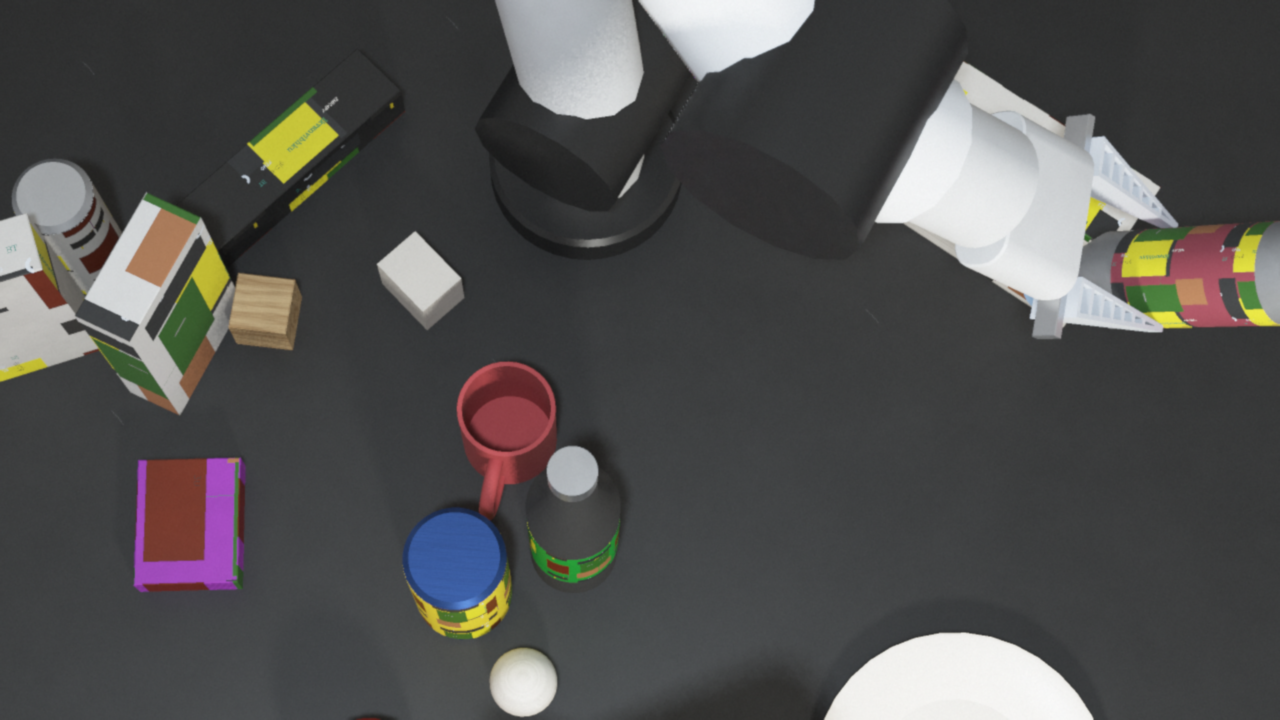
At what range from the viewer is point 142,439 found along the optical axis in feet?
4.91

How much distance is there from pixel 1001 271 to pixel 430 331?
1.742 ft

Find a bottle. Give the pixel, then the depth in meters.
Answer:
(1191, 273), 1.185 meters

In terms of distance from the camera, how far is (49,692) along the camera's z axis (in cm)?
144.6

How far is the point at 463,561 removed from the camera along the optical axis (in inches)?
53.35

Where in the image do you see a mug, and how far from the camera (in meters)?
(506,424), 1.504 meters

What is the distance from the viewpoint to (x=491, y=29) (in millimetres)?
1595

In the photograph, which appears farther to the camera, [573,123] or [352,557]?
[352,557]

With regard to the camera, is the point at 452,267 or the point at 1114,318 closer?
the point at 1114,318

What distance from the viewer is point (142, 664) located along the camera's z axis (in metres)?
1.45

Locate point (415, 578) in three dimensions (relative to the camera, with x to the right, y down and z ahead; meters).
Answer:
(-0.142, 0.138, 1.351)

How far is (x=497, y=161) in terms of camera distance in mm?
1527

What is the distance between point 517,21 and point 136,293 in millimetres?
299

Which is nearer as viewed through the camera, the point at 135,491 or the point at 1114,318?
the point at 1114,318

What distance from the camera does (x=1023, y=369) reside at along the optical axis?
1.53 meters

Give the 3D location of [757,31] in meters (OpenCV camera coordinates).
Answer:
(0.054, -0.151, 0.987)

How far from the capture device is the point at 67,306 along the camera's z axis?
141.9cm

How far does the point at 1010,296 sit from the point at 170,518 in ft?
2.01

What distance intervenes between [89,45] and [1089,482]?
31.25 inches
